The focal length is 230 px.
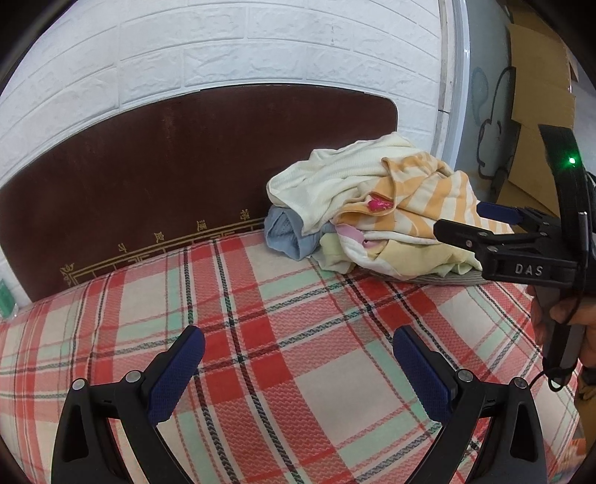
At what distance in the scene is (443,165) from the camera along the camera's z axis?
0.329 meters

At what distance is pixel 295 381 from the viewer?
196 mm

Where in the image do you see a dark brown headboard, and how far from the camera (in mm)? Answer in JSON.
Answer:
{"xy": [193, 160], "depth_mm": 281}

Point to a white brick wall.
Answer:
(223, 44)

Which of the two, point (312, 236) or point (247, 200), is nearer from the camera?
point (312, 236)

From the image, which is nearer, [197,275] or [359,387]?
[359,387]

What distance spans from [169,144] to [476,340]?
0.484m

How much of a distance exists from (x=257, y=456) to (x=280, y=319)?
0.484 ft

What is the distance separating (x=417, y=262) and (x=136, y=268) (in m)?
0.406

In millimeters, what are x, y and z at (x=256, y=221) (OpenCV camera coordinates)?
(-72, -68, 382)

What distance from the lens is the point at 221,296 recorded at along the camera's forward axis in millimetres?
267

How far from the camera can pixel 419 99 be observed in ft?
1.268

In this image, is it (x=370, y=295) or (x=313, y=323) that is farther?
(x=370, y=295)

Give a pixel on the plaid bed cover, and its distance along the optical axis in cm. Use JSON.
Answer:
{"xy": [260, 335], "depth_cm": 23.3}

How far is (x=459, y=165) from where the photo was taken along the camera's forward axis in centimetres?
55.0

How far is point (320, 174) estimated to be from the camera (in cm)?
31.3

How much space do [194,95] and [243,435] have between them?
0.390m

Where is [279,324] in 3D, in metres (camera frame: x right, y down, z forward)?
(-0.021, 0.068, 0.243)

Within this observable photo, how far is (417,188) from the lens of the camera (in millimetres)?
287

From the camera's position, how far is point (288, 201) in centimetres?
29.7
